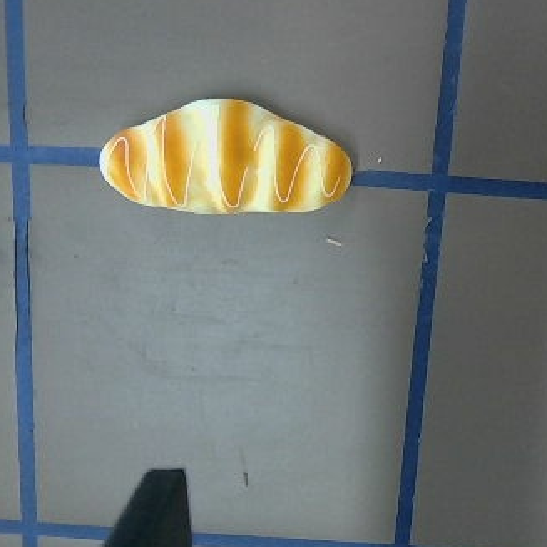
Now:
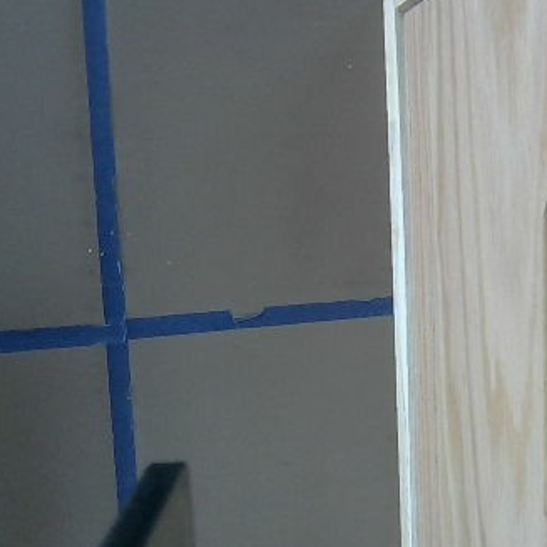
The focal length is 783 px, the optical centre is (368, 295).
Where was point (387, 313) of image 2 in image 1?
out of view
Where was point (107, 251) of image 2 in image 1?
out of view
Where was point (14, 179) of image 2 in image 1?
out of view
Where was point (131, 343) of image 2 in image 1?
out of view
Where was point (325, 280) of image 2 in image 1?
out of view
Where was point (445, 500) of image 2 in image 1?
out of view
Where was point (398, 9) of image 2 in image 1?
out of view
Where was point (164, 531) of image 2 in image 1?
on the gripper
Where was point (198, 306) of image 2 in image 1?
out of view
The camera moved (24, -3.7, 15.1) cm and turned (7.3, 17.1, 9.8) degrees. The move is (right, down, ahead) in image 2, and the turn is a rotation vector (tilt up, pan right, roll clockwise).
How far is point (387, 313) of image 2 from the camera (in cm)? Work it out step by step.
Match in image 1: out of view, so can't triangulate
Estimated depth ≈ 40.2 cm
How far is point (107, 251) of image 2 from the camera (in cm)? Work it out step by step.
Match in image 1: out of view, so can't triangulate
Estimated depth ≈ 35.7 cm
